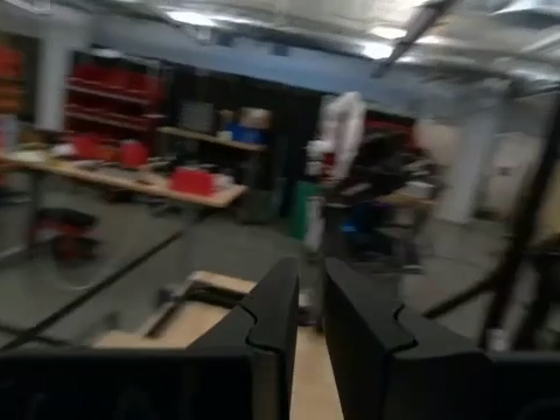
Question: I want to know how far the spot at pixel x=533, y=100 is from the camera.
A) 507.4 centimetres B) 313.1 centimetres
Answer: A

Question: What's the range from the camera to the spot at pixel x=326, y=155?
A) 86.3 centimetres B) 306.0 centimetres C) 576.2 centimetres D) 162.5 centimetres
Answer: B

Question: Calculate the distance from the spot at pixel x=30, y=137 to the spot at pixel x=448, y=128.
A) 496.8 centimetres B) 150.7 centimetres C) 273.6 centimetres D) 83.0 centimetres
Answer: A

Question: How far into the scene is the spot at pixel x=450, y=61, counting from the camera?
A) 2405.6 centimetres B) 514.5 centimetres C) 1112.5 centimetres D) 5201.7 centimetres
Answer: B

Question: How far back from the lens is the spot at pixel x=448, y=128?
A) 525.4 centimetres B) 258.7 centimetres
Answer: A

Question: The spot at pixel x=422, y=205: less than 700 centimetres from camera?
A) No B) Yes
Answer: B

